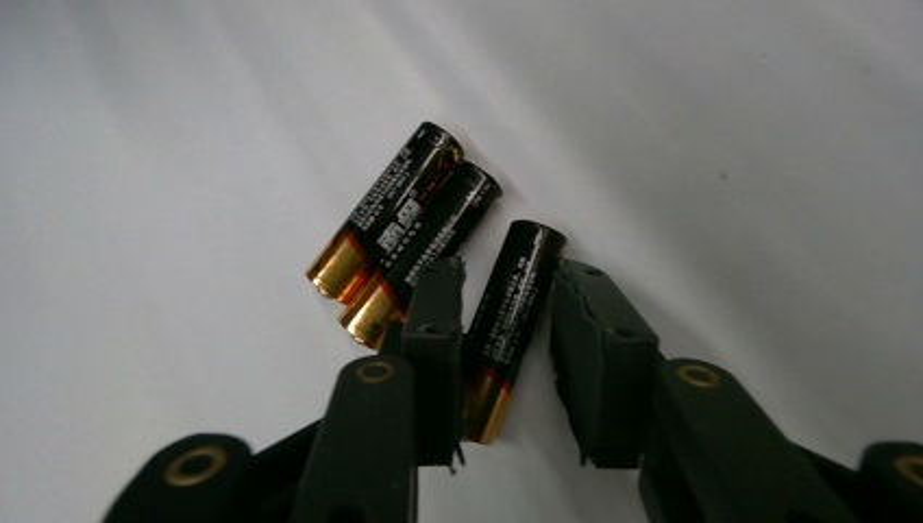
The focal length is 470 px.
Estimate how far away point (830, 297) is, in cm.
10.1
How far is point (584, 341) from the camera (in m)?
0.078
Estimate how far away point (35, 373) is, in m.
0.141
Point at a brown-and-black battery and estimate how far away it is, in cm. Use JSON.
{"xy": [414, 177], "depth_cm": 11.2}
